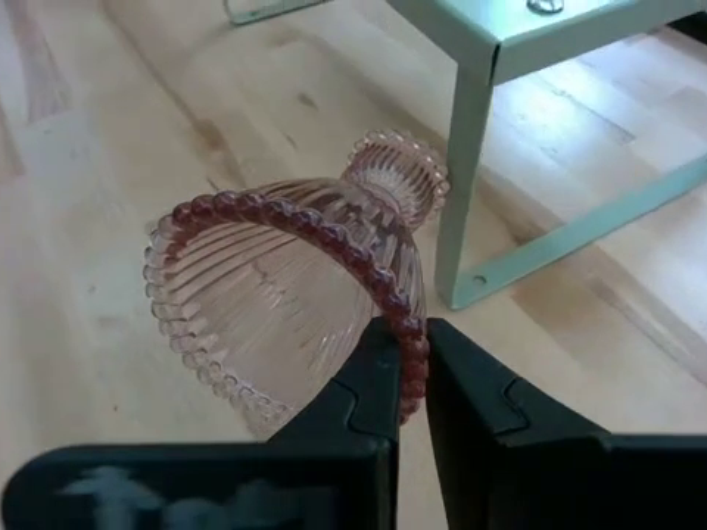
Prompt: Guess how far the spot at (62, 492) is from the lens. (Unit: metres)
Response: 0.034

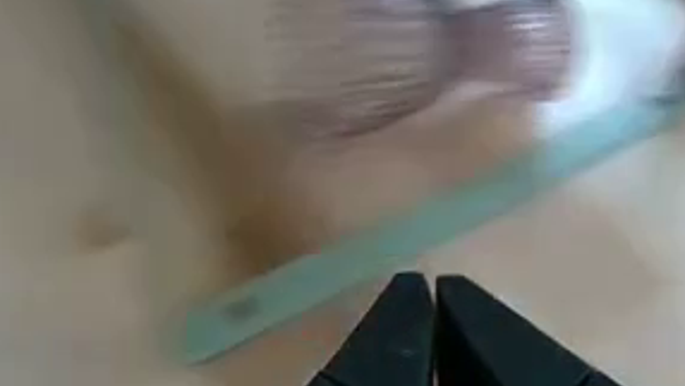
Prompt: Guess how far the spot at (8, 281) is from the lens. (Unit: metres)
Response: 0.215

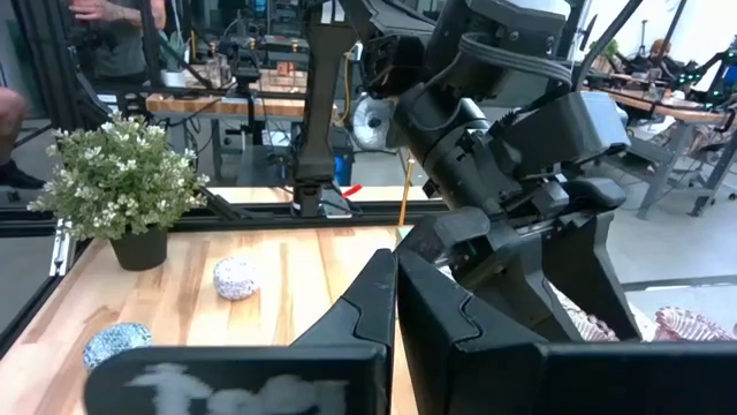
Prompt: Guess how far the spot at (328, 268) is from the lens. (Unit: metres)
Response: 0.614

